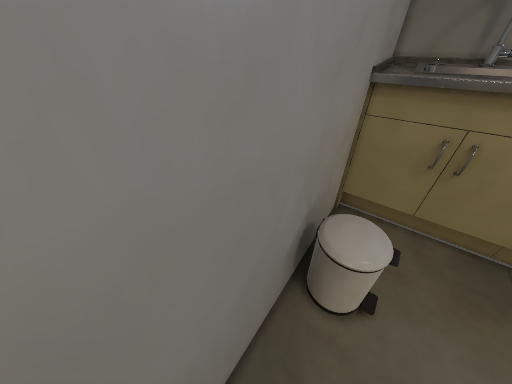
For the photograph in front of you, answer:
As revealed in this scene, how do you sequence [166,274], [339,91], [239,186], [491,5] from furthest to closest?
[491,5] > [339,91] > [239,186] > [166,274]

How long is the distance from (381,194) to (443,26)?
34.13 inches

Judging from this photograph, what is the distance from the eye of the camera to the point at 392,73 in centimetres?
83.9

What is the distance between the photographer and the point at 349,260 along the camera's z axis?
63.6 centimetres

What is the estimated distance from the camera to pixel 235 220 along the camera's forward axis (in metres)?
0.358

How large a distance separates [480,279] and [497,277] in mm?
89

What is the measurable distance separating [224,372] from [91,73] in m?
0.827

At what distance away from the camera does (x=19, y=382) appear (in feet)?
0.541

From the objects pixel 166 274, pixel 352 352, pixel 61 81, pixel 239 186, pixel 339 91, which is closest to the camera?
pixel 61 81

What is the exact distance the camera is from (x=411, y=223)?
117.3 cm

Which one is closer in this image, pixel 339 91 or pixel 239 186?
pixel 239 186

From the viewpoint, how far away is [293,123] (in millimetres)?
411

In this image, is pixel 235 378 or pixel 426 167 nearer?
pixel 235 378

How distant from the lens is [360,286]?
0.690 m

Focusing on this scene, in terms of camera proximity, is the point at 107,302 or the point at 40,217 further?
the point at 107,302

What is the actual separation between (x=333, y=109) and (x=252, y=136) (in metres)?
0.407

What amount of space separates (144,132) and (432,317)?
1.206 metres

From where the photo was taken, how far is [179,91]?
18.9cm

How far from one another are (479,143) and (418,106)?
0.266 meters

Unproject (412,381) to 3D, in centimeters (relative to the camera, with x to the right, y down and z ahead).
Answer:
(53.4, 64.7, 68.1)

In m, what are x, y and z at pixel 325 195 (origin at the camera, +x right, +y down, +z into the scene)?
(0.342, 0.017, 0.981)

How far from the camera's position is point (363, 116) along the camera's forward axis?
38.50 inches

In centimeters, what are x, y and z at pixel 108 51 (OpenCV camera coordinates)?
(-10.2, -9.7, 13.7)
